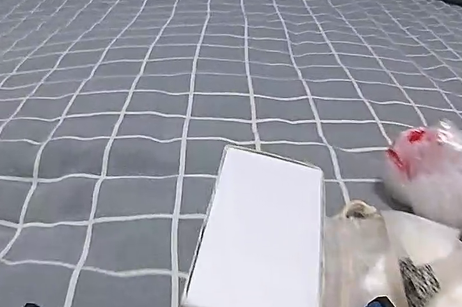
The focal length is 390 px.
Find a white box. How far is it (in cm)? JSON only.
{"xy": [249, 305], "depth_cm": 10.6}
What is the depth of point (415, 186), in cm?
19.0
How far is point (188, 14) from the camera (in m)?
0.494
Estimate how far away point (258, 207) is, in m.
0.130
